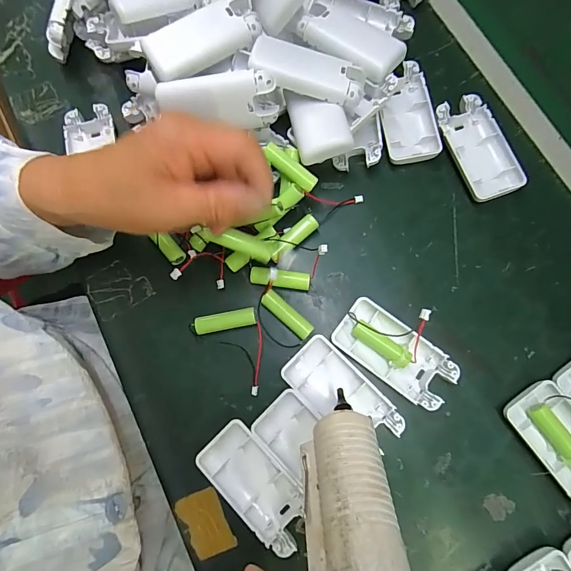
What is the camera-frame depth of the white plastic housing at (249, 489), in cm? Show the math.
Edges: (206, 445), (297, 550)
Actual size parallel to the image plane ≈ 10.4 cm
Size in the image = √((297 − 206)² + (550 − 445)²) = 139 px
Focal length ≈ 370 px
Depth = focal length × actual size ÷ size in the image = 370 × 10.4 ÷ 139 = 27.7 cm
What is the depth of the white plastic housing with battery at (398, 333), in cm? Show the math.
Edges: (337, 325), (444, 403)
Actual size parallel to the image plane ≈ 10.4 cm
Size in the image = √((444 − 337)² + (403 − 325)²) = 132 px
Depth = focal length × actual size ÷ size in the image = 370 × 10.4 ÷ 132 = 29.2 cm
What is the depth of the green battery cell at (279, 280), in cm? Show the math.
Edges: (249, 274), (310, 283)
Actual size parallel to the image plane ≈ 5.1 cm
Size in the image = √((310 − 249)² + (283 − 274)²) = 62 px
Depth = focal length × actual size ÷ size in the image = 370 × 5.1 ÷ 62 = 30.4 cm
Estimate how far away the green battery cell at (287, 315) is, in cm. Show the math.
Edges: (264, 294), (309, 335)
Actual size parallel to the image plane ≈ 5.0 cm
Size in the image = √((309 − 264)² + (335 − 294)²) = 61 px
Depth = focal length × actual size ÷ size in the image = 370 × 5.0 ÷ 61 = 30.3 cm
